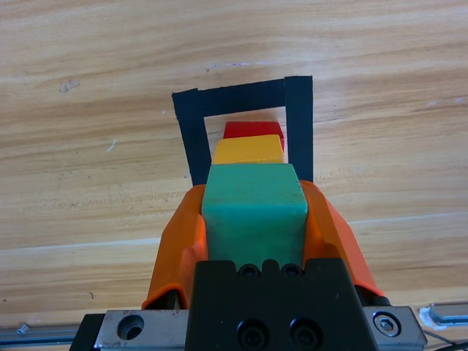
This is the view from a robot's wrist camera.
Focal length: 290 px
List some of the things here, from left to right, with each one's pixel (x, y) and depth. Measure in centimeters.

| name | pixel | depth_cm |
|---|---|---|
| black tape | [191, 106] | 21.7 |
| red block | [232, 129] | 20.9 |
| yellow block | [260, 148] | 15.9 |

